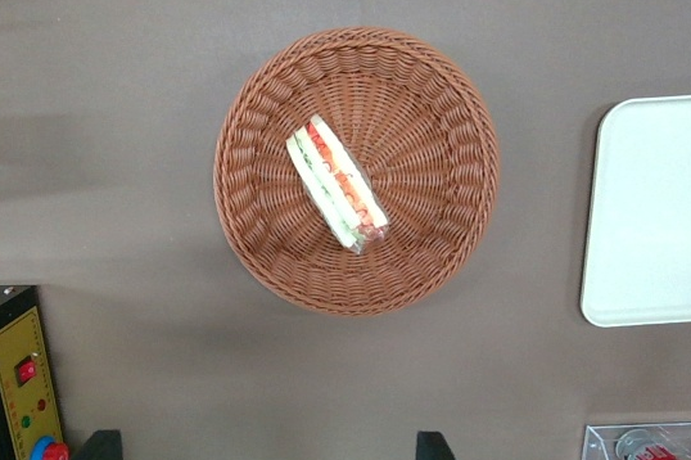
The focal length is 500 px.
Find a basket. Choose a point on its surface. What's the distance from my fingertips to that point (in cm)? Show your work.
Where the fingertips would meet: pixel (273, 438), depth ≈ 16.3 cm
Basket: pixel (405, 111), depth ≈ 53.0 cm
Ahead = object depth − fingertip depth = 53.0 − 16.3 = 36.7 cm
Right of the fingertips ≈ 11.3 cm
Down from the fingertips ≈ -23.1 cm
Total distance = √(ahead² + right² + down²) = √(36.7² + 11.3² + (-23.1)²) = 44.8 cm
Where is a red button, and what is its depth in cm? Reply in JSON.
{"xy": [57, 452], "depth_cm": 60.3}
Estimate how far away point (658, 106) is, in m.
0.541
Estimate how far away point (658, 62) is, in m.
0.530
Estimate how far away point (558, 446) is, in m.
0.674
